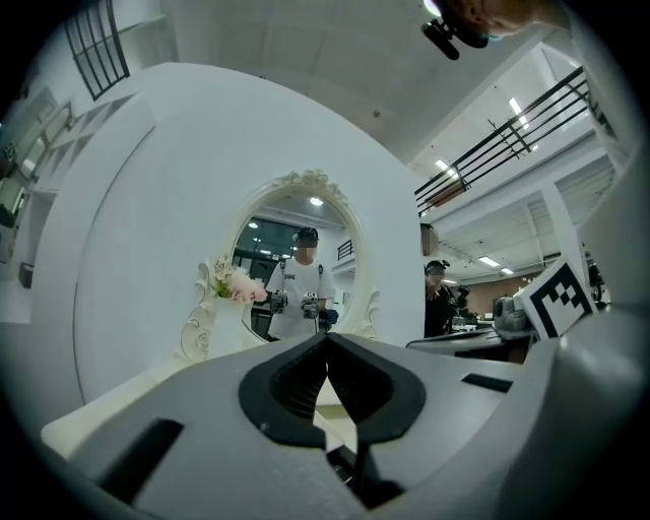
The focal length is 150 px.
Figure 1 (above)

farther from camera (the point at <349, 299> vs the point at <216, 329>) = point at <349, 299>
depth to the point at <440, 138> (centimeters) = 308
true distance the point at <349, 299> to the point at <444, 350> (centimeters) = 43
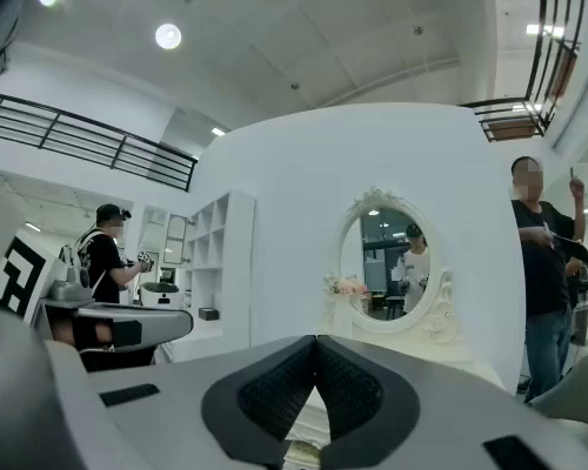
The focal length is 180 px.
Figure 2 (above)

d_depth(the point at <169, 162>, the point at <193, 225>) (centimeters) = 123
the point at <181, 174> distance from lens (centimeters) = 322
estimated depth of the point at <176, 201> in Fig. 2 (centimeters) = 290
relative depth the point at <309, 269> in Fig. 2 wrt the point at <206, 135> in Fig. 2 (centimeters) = -308
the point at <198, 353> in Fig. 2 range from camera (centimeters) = 98
